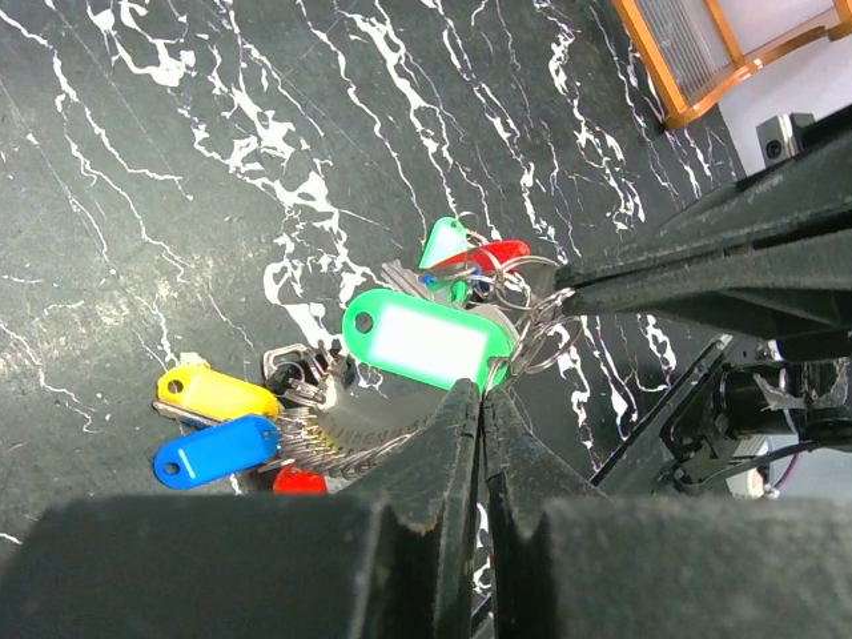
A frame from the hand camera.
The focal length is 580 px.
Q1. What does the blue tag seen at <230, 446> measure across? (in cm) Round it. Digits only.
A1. 2

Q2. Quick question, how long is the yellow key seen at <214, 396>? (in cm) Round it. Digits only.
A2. 5

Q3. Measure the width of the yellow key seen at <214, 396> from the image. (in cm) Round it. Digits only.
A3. 2

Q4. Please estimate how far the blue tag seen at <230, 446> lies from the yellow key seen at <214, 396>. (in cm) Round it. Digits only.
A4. 2

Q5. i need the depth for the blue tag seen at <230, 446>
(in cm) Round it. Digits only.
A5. 24

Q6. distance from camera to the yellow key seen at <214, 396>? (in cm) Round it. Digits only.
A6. 24

